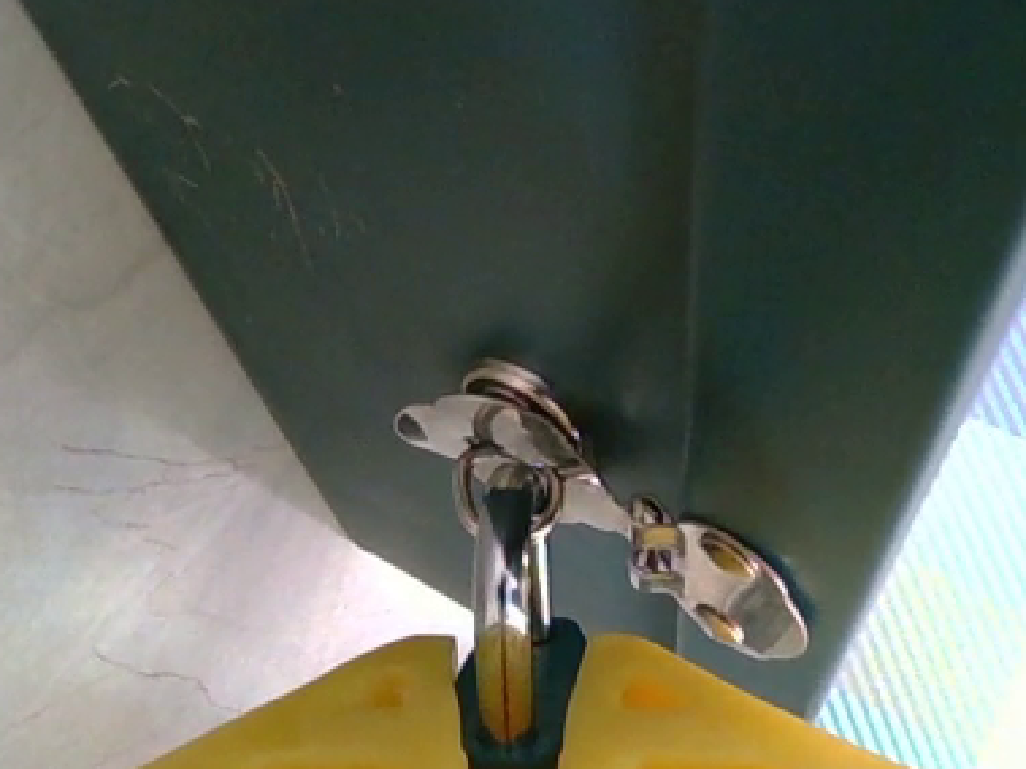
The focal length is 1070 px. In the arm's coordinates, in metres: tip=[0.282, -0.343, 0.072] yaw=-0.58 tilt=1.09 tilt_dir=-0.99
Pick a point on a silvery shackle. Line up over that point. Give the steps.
Silvery shackle: at (504, 567)
Where the gripper would land: (83, 460)
Error right in the picture ~ 0.005 m
Error up in the picture ~ 0.013 m (measured in the arm's xy plane; from this camera angle, the point appears below the landing spot)
Picture right, in the arm's axes = (cos(yaw), sin(yaw)) = (cos(-0.58), sin(-0.58)) = (0.836, -0.548)
Picture up, in the arm's axes = (-sin(yaw), cos(yaw)) = (0.548, 0.836)
Move = error right * picture right + error up * picture up = 0.005 * (0.836, -0.548) + 0.013 * (0.548, 0.836) = (0.011, 0.008) m
New position = tip + move = (0.282, -0.343) + (0.011, 0.008) = (0.293, -0.335) m
Length of the move = sqrt(0.011**2 + 0.008**2) = 0.014 m
Lined up before the move (within 0.02 m)? 0.014 < 0.02, so yes
